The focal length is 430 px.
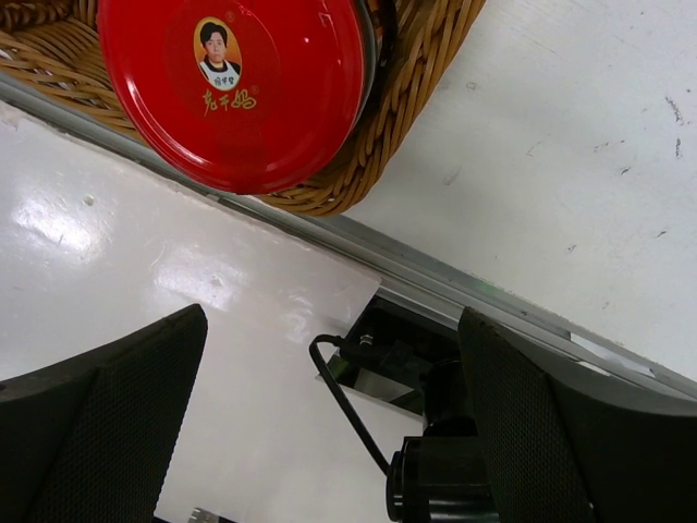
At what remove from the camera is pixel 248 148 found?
11.0 cm

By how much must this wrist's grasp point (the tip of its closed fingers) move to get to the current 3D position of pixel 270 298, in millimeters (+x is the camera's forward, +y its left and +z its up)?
(187, 55, -7)

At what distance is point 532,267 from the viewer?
0.940ft

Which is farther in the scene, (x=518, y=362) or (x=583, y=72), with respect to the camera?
(x=583, y=72)

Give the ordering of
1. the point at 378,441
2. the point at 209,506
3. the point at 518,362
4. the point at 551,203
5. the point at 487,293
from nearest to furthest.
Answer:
the point at 518,362 < the point at 551,203 < the point at 487,293 < the point at 378,441 < the point at 209,506

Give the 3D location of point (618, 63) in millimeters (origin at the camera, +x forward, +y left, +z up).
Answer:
(209, -133, 101)

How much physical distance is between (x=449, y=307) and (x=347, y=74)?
0.250 metres

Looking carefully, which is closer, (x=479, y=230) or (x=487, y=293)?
(x=479, y=230)

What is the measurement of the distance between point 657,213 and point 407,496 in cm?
22.0

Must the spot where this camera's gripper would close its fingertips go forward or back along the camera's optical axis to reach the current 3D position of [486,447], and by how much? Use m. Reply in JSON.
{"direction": "back", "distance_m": 0.032}

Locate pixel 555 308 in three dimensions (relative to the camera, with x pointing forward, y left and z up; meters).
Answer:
(0.303, -0.148, -0.029)

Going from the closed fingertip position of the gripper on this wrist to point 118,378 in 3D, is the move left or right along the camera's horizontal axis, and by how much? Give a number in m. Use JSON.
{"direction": "left", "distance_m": 0.046}

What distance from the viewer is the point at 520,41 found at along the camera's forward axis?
0.210 meters

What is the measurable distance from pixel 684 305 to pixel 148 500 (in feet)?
1.080

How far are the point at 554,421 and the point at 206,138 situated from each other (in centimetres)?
10.2

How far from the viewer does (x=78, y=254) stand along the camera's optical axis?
1.123 ft

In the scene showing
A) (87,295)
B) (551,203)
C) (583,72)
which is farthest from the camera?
(87,295)

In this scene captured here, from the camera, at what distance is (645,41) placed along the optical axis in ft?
0.661

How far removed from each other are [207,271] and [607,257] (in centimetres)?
28.3

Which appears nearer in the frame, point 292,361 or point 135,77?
point 135,77

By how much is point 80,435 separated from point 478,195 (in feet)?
0.775

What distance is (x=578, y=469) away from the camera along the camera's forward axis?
7.0 centimetres

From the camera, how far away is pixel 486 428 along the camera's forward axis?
0.118 m

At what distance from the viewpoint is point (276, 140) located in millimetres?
107

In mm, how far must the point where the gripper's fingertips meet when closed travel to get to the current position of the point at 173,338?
52

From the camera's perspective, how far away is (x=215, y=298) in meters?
0.346

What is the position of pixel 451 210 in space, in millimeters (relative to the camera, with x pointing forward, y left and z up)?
(271, -65, 36)
